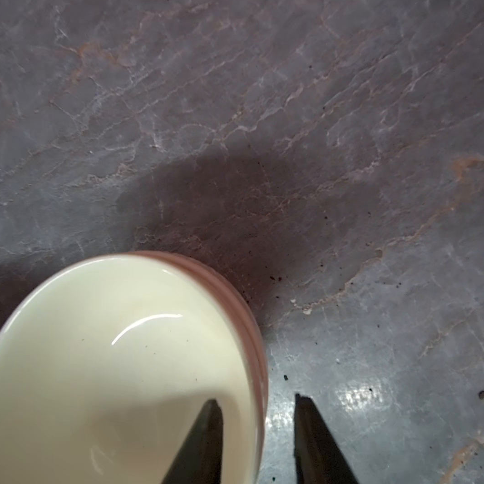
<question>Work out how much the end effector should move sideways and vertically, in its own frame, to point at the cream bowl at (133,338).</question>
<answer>left 0.066m and down 0.028m</answer>
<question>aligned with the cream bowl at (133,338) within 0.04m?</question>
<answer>no</answer>
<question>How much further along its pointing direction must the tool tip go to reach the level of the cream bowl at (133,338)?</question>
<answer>about 0.063m</answer>
